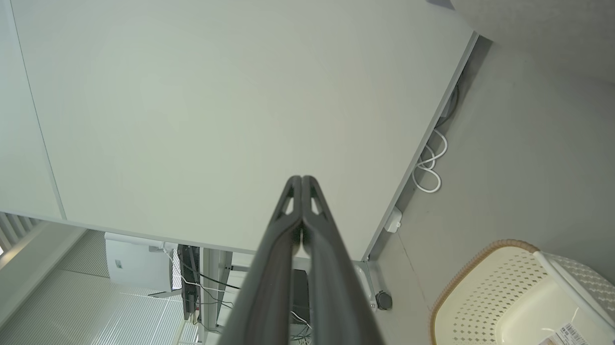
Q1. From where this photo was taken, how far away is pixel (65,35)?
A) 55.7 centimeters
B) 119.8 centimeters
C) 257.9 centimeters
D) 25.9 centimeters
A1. A)

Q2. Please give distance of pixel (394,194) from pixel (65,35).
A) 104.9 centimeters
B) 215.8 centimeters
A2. A)

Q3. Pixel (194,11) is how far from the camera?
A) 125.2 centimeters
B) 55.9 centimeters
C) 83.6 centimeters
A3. B)

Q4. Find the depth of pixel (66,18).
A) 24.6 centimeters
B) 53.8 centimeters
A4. B)

